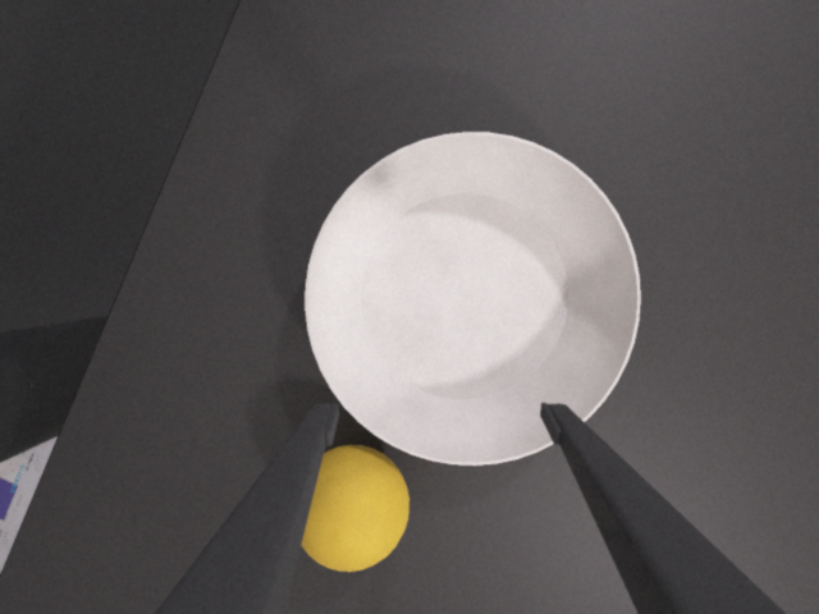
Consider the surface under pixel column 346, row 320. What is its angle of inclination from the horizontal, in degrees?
51 degrees
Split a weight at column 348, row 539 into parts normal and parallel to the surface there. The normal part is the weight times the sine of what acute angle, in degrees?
83 degrees
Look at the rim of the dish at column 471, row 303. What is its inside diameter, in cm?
15cm
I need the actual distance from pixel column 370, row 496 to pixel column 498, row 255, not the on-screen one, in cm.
13cm
